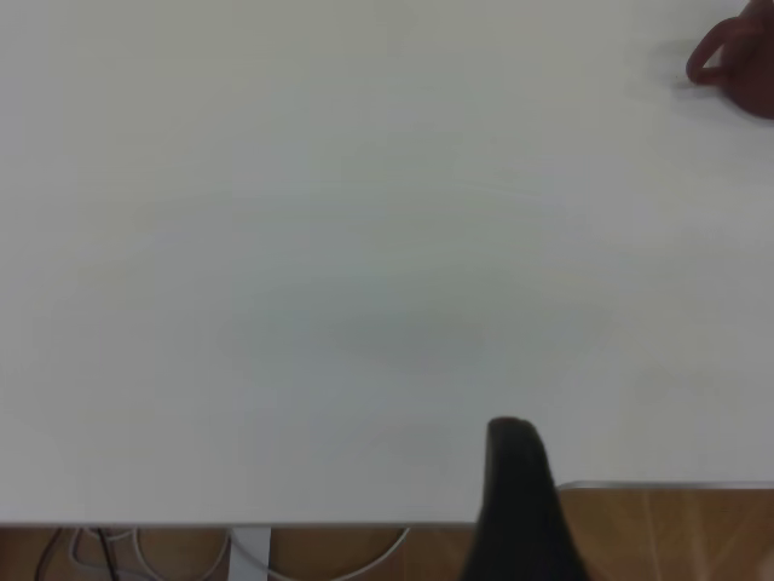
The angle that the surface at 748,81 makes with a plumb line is 4°.
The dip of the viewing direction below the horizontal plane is 64°.
